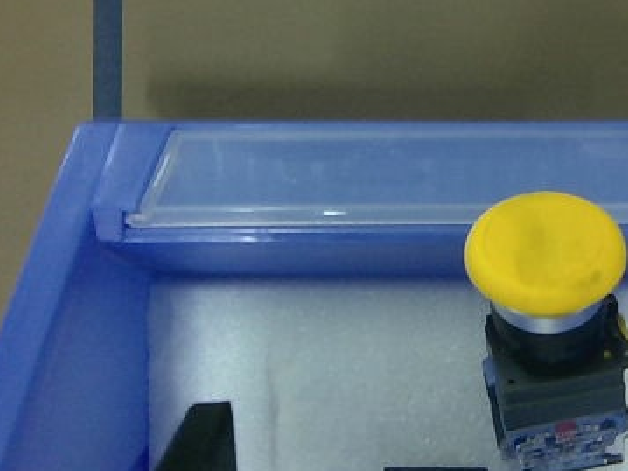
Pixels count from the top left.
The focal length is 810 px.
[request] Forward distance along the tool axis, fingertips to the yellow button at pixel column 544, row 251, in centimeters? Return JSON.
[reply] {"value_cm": 3.7}
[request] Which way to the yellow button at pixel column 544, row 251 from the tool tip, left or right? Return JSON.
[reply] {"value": "right"}
